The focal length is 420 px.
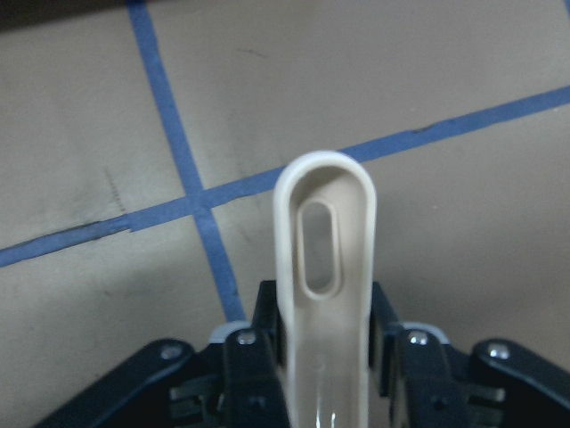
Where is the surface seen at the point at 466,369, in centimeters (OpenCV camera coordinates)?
(4.4, 4.0, 10.5)

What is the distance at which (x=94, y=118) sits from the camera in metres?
0.212

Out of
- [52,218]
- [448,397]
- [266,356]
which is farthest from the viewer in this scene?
[52,218]

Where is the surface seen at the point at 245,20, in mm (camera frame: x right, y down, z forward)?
(-25, -101, 222)

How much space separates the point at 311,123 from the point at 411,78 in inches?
2.37

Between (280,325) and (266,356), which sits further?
(280,325)

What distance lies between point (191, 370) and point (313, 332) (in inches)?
2.62

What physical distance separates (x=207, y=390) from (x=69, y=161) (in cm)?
15.7

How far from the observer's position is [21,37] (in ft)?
0.699

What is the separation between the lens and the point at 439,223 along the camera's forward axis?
0.219 metres

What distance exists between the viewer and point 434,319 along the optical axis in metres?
0.215

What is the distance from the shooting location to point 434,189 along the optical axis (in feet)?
0.724

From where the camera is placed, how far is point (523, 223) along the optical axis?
223 mm

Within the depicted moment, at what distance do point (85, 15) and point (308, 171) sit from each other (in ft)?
0.546

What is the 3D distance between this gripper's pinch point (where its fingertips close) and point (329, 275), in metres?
0.054

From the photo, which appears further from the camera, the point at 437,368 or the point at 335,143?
the point at 335,143

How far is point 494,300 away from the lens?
0.218 meters

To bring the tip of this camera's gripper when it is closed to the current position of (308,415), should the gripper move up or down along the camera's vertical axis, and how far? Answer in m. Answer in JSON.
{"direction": "down", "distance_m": 0.043}

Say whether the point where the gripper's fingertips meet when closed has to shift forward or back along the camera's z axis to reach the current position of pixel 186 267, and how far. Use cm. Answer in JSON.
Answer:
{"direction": "forward", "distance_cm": 4.9}

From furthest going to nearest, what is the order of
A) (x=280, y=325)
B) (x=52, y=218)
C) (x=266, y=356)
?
(x=52, y=218), (x=280, y=325), (x=266, y=356)

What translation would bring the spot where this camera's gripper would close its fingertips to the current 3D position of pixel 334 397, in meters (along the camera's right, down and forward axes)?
(0.005, 0.034, 0.004)

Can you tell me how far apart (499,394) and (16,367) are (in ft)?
0.689

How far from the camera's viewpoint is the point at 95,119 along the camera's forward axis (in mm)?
212

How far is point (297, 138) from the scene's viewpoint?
0.218 metres

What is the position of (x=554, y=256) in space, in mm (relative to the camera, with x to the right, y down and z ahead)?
(140, 24, 222)

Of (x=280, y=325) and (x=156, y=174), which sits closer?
(x=280, y=325)
